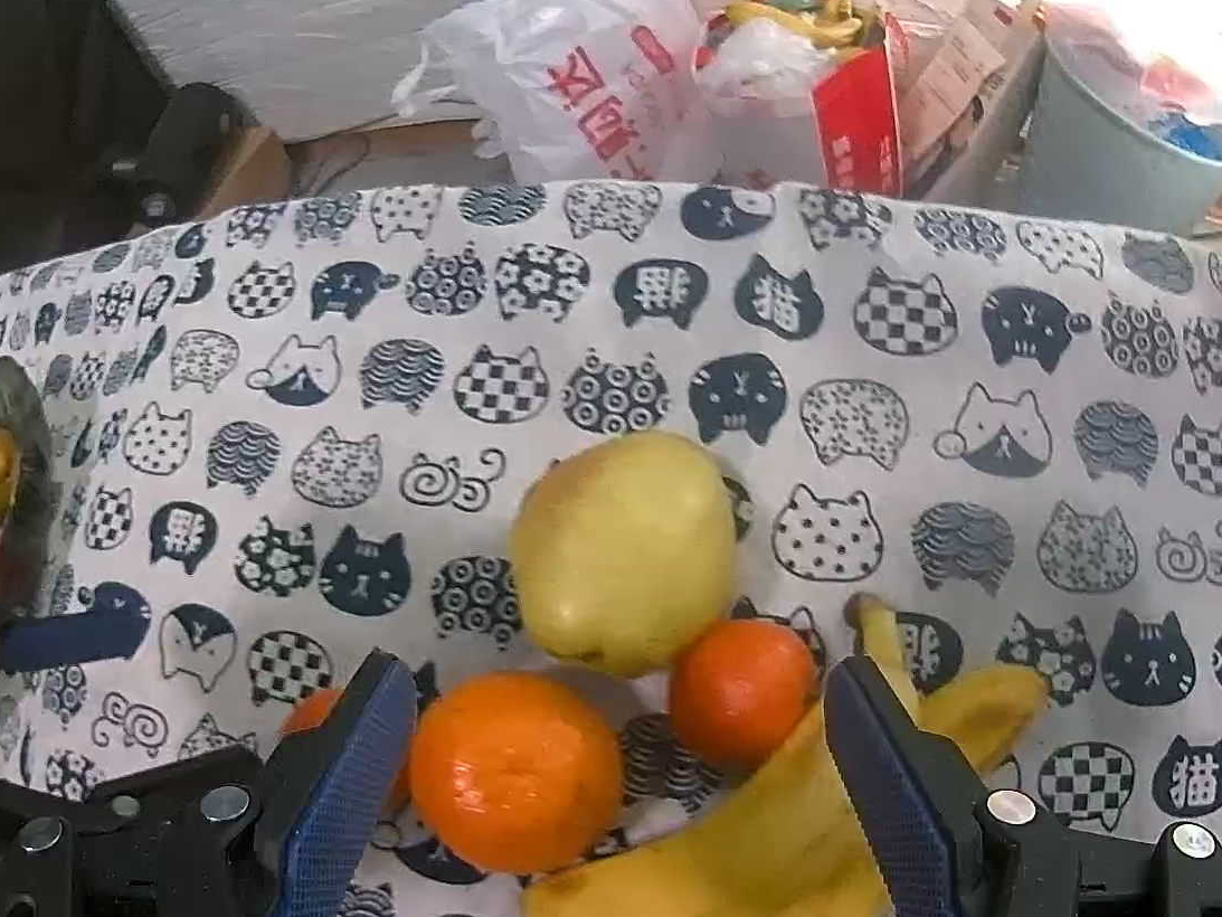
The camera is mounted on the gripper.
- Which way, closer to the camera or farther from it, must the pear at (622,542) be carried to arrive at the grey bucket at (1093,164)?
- farther
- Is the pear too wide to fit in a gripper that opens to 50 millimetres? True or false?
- true
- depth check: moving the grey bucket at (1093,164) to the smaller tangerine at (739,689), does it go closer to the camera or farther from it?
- closer
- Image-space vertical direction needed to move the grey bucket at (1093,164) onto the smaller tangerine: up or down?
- down
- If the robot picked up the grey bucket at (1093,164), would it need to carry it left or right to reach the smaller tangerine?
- left
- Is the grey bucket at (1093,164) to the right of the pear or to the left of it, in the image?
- right
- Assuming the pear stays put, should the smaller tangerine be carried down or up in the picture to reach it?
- up
